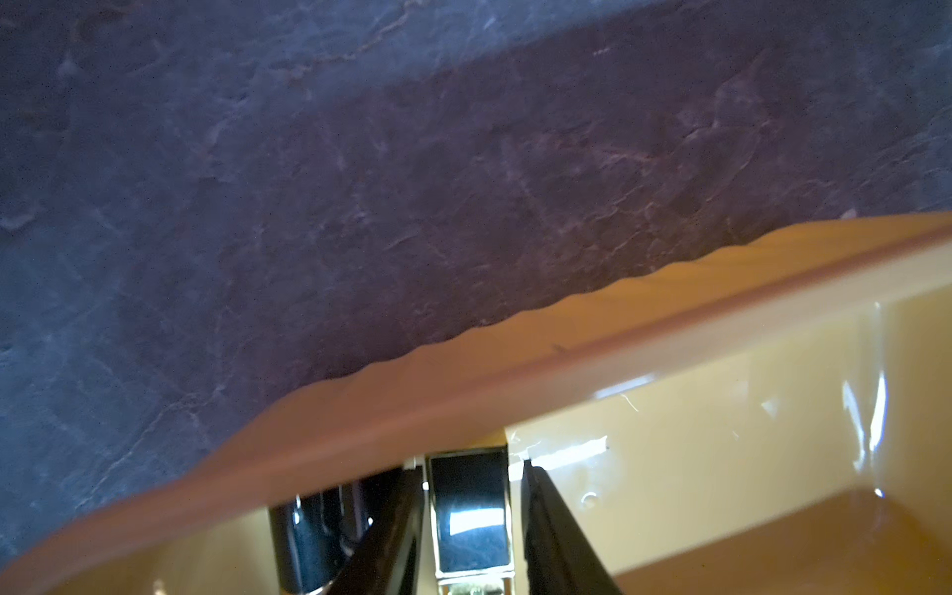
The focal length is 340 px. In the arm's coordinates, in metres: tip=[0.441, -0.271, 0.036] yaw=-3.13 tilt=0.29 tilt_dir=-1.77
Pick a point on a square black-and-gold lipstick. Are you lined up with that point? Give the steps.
Square black-and-gold lipstick: pixel (469, 510)
Where the gripper would land: (472, 484)
Gap right in the image ≈ -0.001 m
Gap up in the image ≈ -0.004 m
Image right, in the arm's axes = (cos(yaw), sin(yaw)) = (cos(-3.13), sin(-3.13)) = (-1.000, -0.012)
Image up, in the arm's axes = (-sin(yaw), cos(yaw)) = (0.012, -1.000)
Move = gap right × image right + gap up × image up = -0.001 × (-1.000, -0.012) + (-0.004) × (0.012, -1.000) = (0.001, 0.004) m
Target = tip + move = (0.441, -0.271) + (0.001, 0.004) = (0.442, -0.267) m
Distance to move = √(0.001² + 0.004²) = 0.004 m
Lined up (within 0.02 m)? 0.004 < 0.02, so yes
